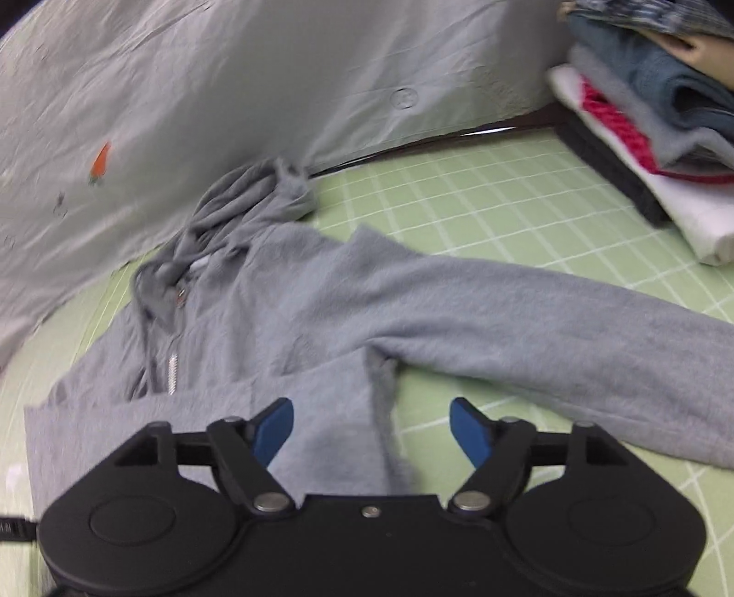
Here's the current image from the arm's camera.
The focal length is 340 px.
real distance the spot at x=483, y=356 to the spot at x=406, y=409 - 5.4 centimeters
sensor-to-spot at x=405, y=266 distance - 25.7 centimeters
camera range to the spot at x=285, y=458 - 17.1 centimeters
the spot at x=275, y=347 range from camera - 22.5 centimeters
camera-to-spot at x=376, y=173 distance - 42.2 centimeters
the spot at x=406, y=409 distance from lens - 18.9 centimeters
